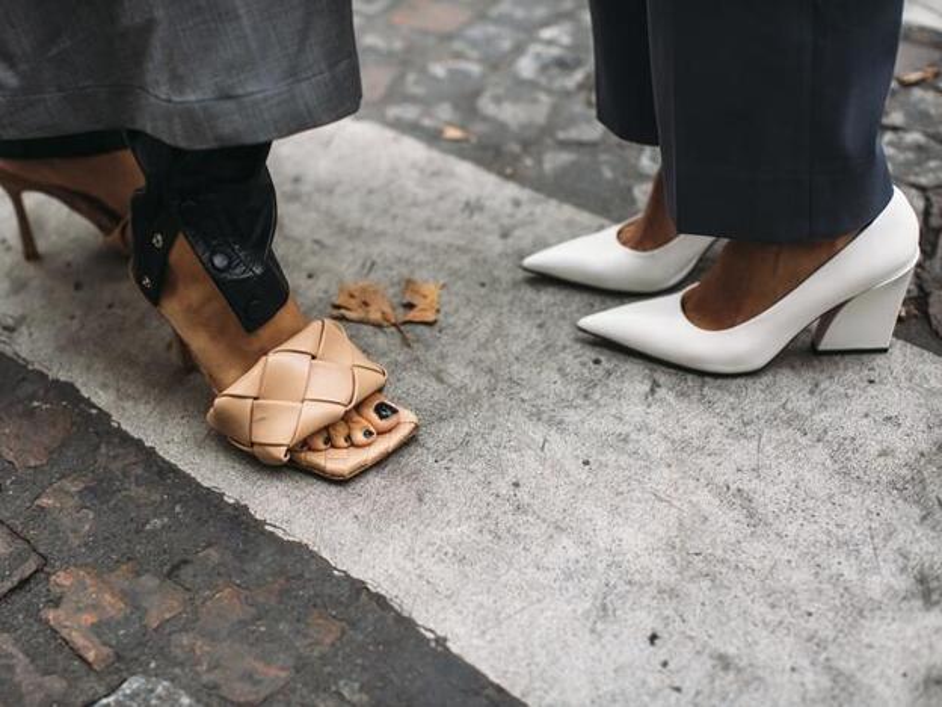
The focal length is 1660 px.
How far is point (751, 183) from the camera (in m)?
1.084
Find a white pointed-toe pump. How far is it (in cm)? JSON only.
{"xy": [820, 298], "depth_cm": 115.0}
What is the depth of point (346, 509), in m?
1.110
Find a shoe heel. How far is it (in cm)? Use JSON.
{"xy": [864, 321], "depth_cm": 117.9}
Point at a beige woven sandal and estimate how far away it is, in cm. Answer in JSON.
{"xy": [307, 404], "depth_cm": 112.0}
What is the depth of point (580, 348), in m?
1.233
